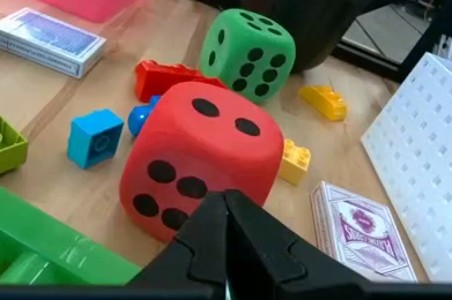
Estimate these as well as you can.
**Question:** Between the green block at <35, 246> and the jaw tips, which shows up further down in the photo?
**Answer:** The green block at <35, 246> is further down in the photo.

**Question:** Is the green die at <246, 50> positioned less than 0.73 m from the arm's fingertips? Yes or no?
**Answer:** yes

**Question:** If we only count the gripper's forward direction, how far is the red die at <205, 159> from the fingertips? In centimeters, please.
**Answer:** 8.3 cm ahead.

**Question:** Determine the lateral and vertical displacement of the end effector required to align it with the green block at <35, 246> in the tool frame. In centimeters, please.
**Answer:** Shift 8.1 cm to the left and 5.0 cm down.

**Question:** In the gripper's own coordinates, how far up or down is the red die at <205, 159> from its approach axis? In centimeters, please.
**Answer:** The up/down offset of the red die at <205, 159> from the tool axis, in the gripper's own frame, is 2.1 cm down.

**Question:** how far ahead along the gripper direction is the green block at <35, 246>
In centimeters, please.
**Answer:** 4.8 cm or so.

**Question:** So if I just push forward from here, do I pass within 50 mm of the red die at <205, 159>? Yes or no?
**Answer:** yes

